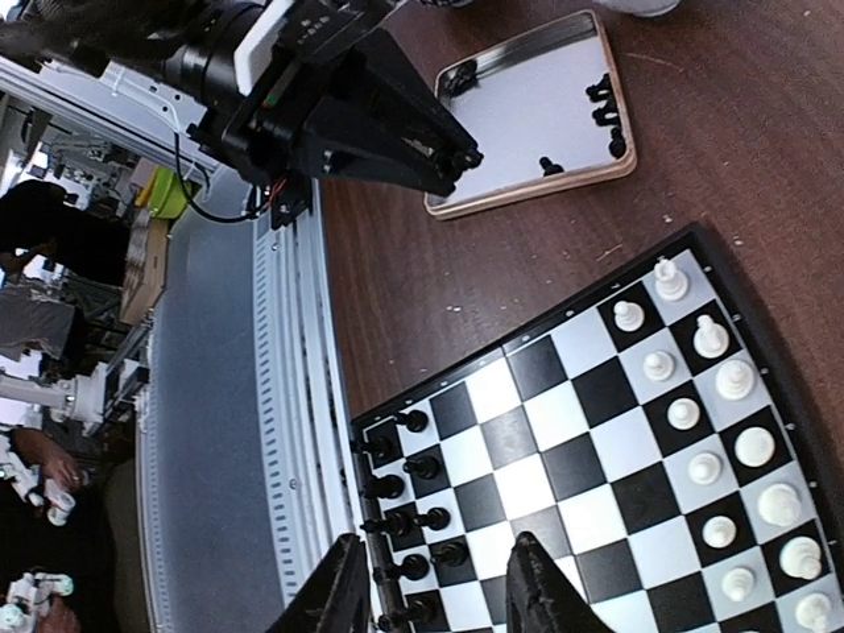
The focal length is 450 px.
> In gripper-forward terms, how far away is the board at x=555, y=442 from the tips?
12.8 cm
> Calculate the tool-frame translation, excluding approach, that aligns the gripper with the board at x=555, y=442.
right: 6.9 cm and down: 7.5 cm
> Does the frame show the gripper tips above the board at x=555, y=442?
no
